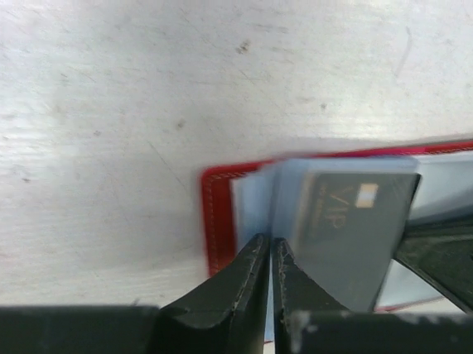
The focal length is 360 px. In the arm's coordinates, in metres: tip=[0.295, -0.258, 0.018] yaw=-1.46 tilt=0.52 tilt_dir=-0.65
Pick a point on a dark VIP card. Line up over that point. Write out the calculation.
Dark VIP card: at (355, 204)
Spot straight below the gripper: (263, 231)
Error right in the image ≈ 0.038 m
Error up in the image ≈ 0.011 m
Image right, in the arm's axes = (cos(yaw), sin(yaw)) = (cos(-1.46), sin(-1.46)) = (0.111, -0.994)
Image up, in the arm's axes = (-sin(yaw), cos(yaw)) = (0.994, 0.111)
Move = error right · image right + error up · image up = 0.038 · (0.111, -0.994) + 0.011 · (0.994, 0.111) = (0.015, -0.037) m
Target = tip + move = (0.295, -0.258) + (0.015, -0.037) = (0.310, -0.295) m
Length of the move = √(0.015² + (-0.037)²) = 0.040 m
Lined up to begin with (within 0.02 m)? 0.040 ≥ 0.02, so no
